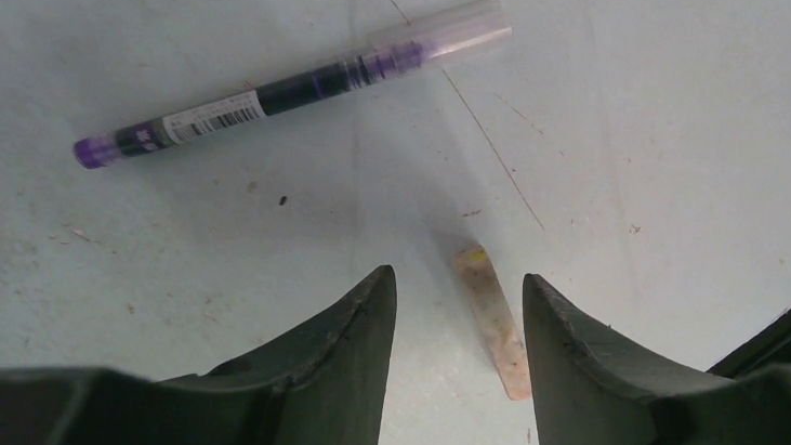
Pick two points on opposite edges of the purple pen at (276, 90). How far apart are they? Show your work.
Real size ~ 14.3 cm
Endpoints: (75, 156), (505, 16)
Apparent size = sqrt((505 - 75)**2 + (156 - 16)**2) = 452 px
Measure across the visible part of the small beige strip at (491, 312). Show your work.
Real size ~ 5.9 cm
Endpoints: (464, 249), (529, 398)
Apparent size = sqrt((529 - 464)**2 + (398 - 249)**2) = 163 px
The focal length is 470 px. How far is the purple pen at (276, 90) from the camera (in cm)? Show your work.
Depth = focal length * real size / apparent size = 470 * 14.3 / 452 = 14.9 cm
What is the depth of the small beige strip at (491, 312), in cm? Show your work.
Depth = focal length * real size / apparent size = 470 * 5.9 / 163 = 17.0 cm
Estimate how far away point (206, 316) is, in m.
0.164
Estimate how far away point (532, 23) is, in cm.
15.8
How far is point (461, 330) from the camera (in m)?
0.176
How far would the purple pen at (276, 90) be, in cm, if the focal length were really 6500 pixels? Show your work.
Depth = focal length * real size / apparent size = 6500 * 14.3 / 452 = 205.6 cm
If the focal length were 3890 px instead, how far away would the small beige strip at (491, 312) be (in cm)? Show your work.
Depth = focal length * real size / apparent size = 3890 * 5.9 / 163 = 140.8 cm
